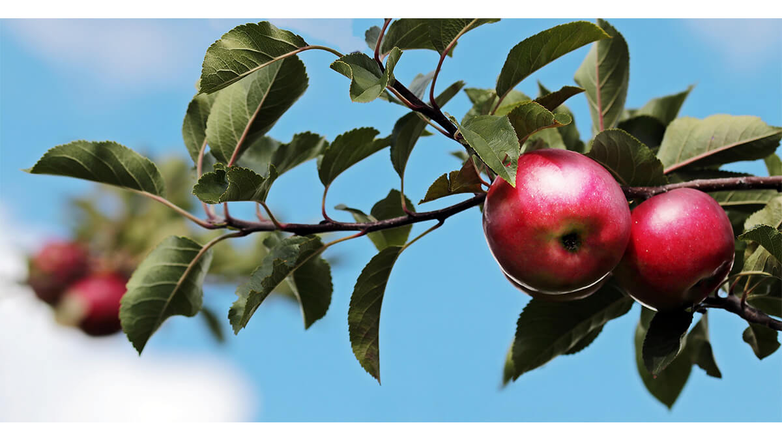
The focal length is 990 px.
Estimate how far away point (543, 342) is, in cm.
56.4
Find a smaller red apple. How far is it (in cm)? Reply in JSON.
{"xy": [676, 250], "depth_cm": 48.8}
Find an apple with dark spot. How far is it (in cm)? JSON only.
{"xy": [556, 225], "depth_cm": 46.5}
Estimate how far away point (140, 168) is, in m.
0.57
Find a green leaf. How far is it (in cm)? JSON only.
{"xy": [102, 165], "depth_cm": 55.7}
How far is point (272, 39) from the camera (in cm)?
46.9
